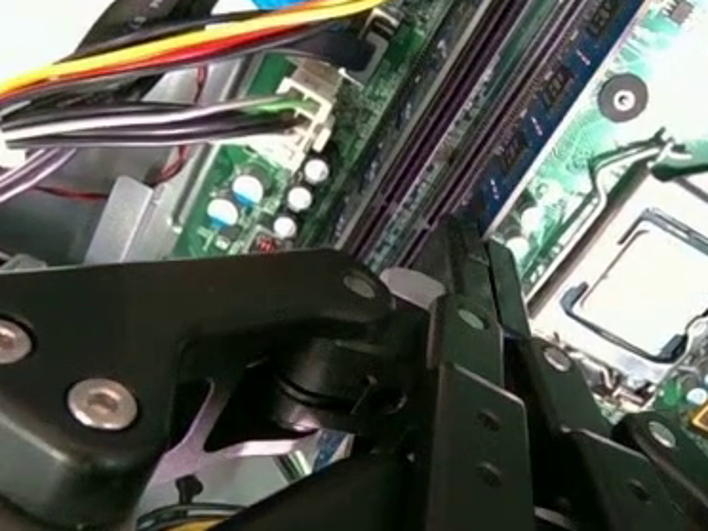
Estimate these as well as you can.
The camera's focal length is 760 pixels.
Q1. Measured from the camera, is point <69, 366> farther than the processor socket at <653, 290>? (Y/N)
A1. N

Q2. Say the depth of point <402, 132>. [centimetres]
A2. 16.7 centimetres

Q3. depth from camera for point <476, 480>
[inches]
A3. 3.2 inches

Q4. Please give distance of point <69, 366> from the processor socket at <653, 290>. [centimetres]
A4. 16.5 centimetres

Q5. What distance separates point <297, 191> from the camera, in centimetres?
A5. 19.1 centimetres

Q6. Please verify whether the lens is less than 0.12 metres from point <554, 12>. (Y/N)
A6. N

